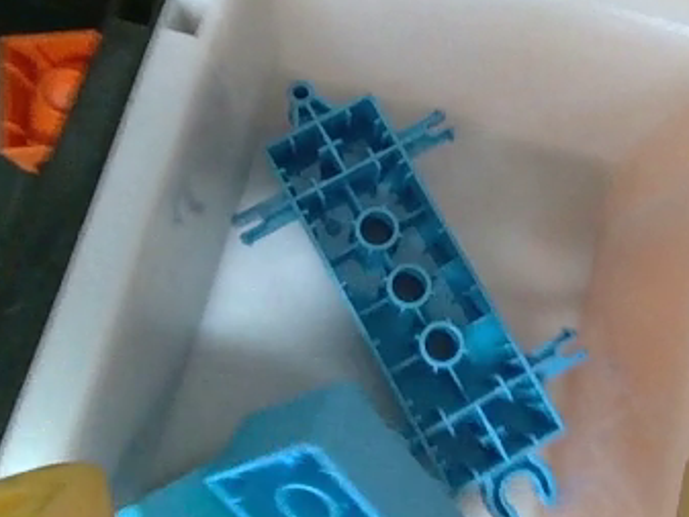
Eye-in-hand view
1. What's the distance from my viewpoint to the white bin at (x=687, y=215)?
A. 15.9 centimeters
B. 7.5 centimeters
A
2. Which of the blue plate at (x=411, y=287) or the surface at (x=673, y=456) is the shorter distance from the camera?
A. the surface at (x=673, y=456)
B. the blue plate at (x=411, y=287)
A
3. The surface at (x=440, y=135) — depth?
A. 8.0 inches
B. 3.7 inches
A
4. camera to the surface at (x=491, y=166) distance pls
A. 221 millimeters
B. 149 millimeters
A
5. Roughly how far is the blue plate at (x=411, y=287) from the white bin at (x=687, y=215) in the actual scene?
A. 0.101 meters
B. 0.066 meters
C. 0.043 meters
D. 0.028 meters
B
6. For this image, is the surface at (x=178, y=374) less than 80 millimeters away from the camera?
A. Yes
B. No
B
